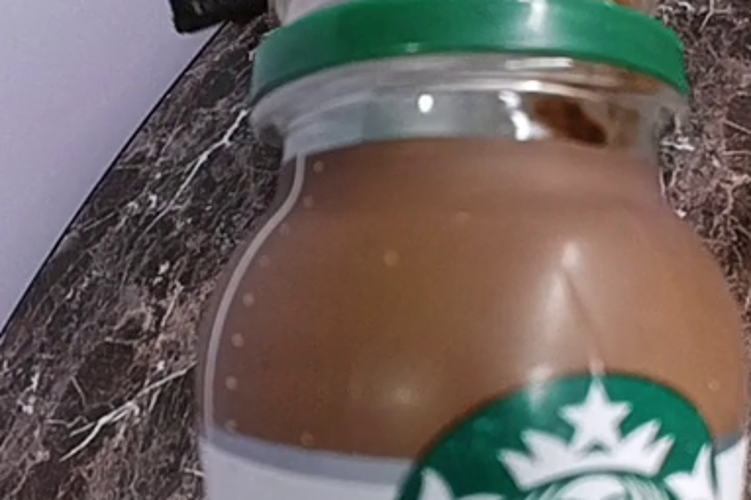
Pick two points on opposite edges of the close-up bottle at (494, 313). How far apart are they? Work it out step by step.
Physical size ≈ 5.2 cm
Edges: (208, 313), (738, 313)
Apparent size = 738 − 208 = 530 px
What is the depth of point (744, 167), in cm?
50.4
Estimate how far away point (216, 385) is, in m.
0.059
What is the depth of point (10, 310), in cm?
59.1
